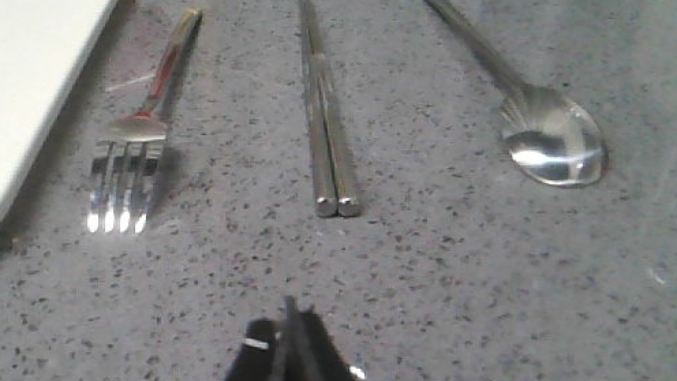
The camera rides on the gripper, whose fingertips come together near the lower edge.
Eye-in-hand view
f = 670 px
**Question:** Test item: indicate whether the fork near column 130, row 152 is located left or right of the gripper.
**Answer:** left

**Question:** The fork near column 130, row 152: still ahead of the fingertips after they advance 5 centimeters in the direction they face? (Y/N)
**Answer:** Y

